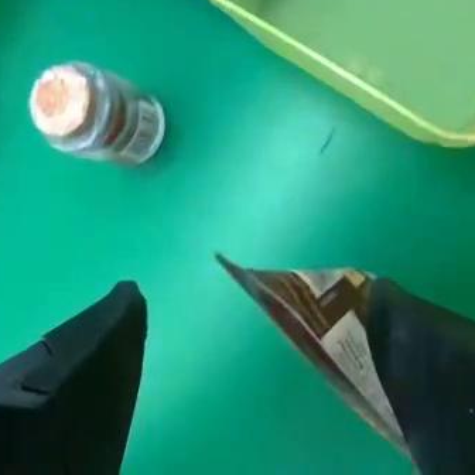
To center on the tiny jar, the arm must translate left.
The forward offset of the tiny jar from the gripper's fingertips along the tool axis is 112 mm.
